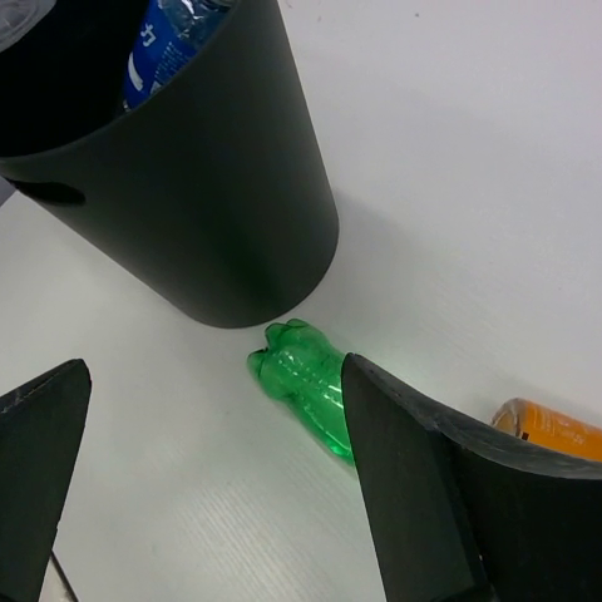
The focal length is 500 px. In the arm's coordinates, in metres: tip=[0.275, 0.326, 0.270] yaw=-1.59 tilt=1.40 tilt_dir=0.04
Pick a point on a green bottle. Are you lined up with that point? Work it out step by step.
Green bottle: at (297, 370)
Going straight down, the gripper lands at: (351, 488)
Error right in the image: about -0.018 m
Error up in the image: about 0.072 m
Image right, in the arm's axes = (cos(yaw), sin(yaw)) = (cos(-1.59), sin(-1.59)) = (-0.019, -1.000)
Image up, in the arm's axes = (-sin(yaw), cos(yaw)) = (1.000, -0.019)
Move = error right * image right + error up * image up = -0.018 * (-0.019, -1.000) + 0.072 * (1.000, -0.019) = (0.072, 0.017) m
Goal = tip + move = (0.275, 0.326) + (0.072, 0.017) = (0.347, 0.343) m
Distance to move = sqrt(0.072^2 + 0.017^2) = 0.074 m
Lined up (within 0.02 m)? 0.074 >= 0.02, so no
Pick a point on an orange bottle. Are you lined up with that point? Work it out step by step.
Orange bottle: at (523, 419)
Going straight down, the gripper lands at: (351, 488)
Error right in the image: about 0.107 m
Error up in the image: about 0.018 m
Image right, in the arm's axes = (cos(yaw), sin(yaw)) = (cos(-1.59), sin(-1.59)) = (-0.019, -1.000)
Image up, in the arm's axes = (-sin(yaw), cos(yaw)) = (1.000, -0.019)
Move = error right * image right + error up * image up = 0.107 * (-0.019, -1.000) + 0.018 * (1.000, -0.019) = (0.016, -0.107) m
Goal = tip + move = (0.275, 0.326) + (0.016, -0.107) = (0.291, 0.219) m
Distance to move = sqrt(0.016^2 + (-0.107)^2) = 0.108 m
Lined up (within 0.02 m)? 0.108 >= 0.02, so no
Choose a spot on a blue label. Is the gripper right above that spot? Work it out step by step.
Blue label: at (158, 55)
Going straight down, the gripper lands at: (351, 488)
Error right in the image: about -0.048 m
Error up in the image: about 0.212 m
Image right, in the arm's axes = (cos(yaw), sin(yaw)) = (cos(-1.59), sin(-1.59)) = (-0.019, -1.000)
Image up, in the arm's axes = (-sin(yaw), cos(yaw)) = (1.000, -0.019)
Move = error right * image right + error up * image up = -0.048 * (-0.019, -1.000) + 0.212 * (1.000, -0.019) = (0.213, 0.044) m
Goal = tip + move = (0.275, 0.326) + (0.213, 0.044) = (0.488, 0.370) m
Distance to move = sqrt(0.213^2 + 0.044^2) = 0.217 m
Lined up (within 0.02 m)? 0.217 >= 0.02, so no
